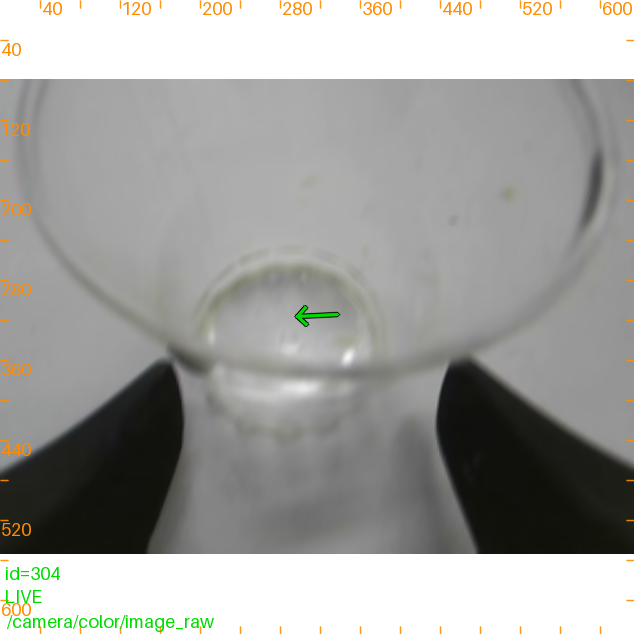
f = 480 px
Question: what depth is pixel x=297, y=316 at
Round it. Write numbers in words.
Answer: Fifteen centimetres.

